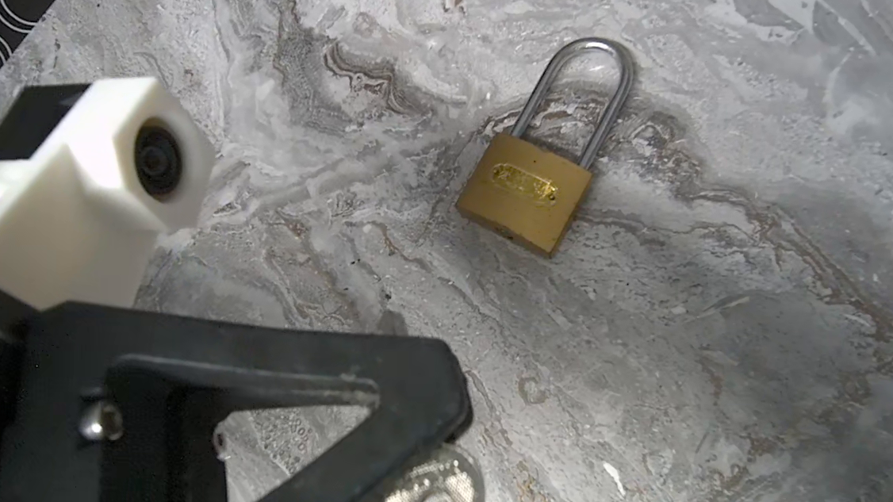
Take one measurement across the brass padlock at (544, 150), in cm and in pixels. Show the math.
Real size ~ 11.6 cm
Edge pixels: (502, 233), (603, 39)
Size in the image = sqrt((603 - 502)**2 + (233 - 39)**2) = 219 px
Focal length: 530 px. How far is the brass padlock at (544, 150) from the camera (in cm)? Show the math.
Depth = focal length * real size / size in the image = 530 * 11.6 / 219 = 28.1 cm
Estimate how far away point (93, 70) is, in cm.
39.4
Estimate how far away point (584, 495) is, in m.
0.242
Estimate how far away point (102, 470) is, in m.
0.088
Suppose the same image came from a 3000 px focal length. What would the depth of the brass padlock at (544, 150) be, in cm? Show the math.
Depth = focal length * real size / size in the image = 3000 * 11.6 / 219 = 158.9 cm
